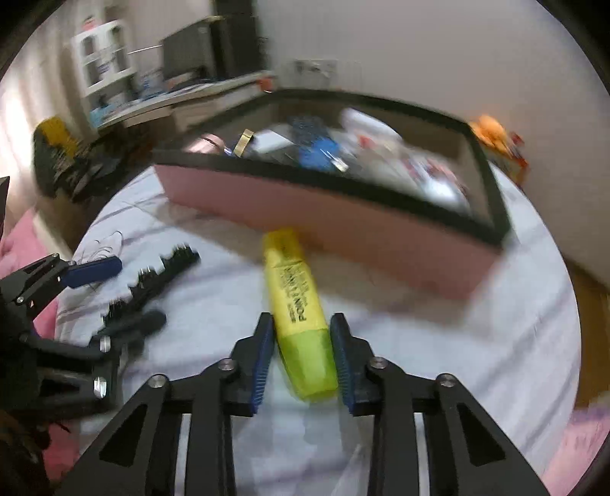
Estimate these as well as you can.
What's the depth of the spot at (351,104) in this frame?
Approx. 25.8 centimetres

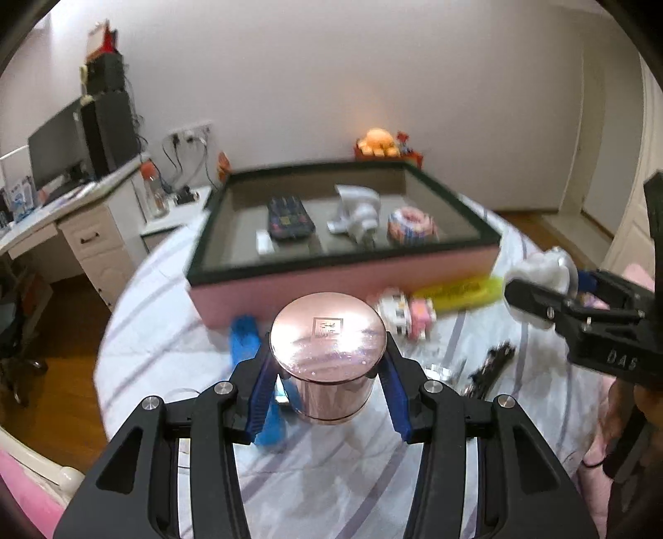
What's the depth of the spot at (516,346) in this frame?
Approx. 16.8 centimetres

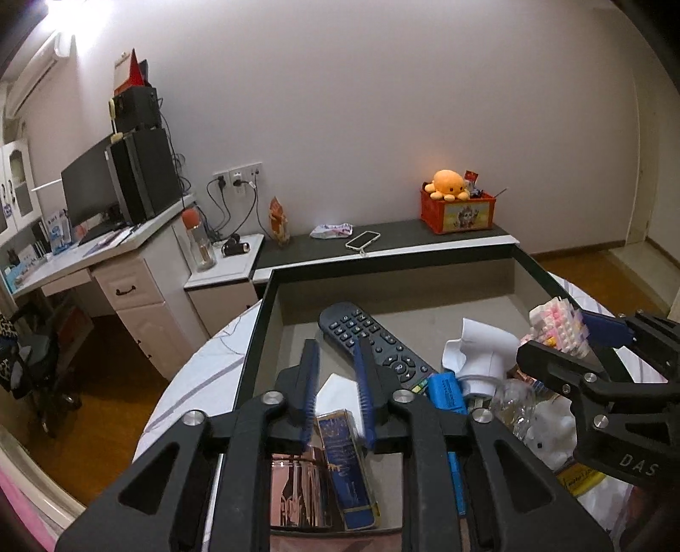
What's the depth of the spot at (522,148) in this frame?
Approx. 104.9 centimetres

